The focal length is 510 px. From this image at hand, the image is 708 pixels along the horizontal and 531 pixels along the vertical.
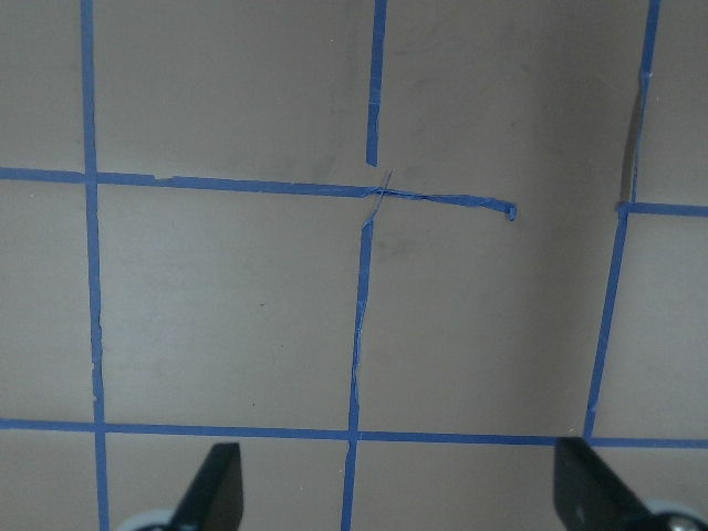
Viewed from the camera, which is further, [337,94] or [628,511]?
[337,94]

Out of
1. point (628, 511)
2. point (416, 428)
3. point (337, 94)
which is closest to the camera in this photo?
point (628, 511)

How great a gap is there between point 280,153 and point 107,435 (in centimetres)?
32.0

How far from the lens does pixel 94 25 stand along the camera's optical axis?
0.426 metres

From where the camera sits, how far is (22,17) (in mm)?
422

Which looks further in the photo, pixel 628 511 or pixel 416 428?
pixel 416 428

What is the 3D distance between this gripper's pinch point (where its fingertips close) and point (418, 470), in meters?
0.394

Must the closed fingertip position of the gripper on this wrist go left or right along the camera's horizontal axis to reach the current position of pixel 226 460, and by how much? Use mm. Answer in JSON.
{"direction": "left", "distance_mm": 46}

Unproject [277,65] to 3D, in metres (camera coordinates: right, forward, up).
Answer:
(-0.067, 0.438, 0.172)

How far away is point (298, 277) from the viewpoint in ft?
1.562

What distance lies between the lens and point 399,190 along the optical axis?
46.4 cm

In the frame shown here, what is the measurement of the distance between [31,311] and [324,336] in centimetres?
27.0

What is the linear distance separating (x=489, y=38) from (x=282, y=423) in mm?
402

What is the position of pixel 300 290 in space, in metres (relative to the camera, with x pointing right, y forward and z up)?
(-0.051, 0.479, -0.021)

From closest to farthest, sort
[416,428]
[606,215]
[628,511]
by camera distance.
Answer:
[628,511]
[606,215]
[416,428]

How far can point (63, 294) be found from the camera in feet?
1.540

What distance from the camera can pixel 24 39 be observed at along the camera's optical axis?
425mm

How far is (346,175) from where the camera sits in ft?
1.507

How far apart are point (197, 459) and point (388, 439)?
0.191 metres

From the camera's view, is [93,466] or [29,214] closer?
[29,214]

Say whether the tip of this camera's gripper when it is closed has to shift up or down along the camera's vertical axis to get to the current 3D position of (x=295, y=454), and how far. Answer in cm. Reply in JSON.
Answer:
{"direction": "down", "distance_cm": 12.8}

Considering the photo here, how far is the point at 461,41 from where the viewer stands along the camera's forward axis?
1.446 ft

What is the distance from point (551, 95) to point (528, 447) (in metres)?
0.342

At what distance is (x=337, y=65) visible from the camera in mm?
440

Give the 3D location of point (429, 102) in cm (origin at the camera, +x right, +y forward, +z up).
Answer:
(6.5, 45.0, 14.5)

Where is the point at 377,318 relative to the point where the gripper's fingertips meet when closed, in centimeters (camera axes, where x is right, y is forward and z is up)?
(0.9, 32.7, 1.0)

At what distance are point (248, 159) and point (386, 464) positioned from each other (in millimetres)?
326
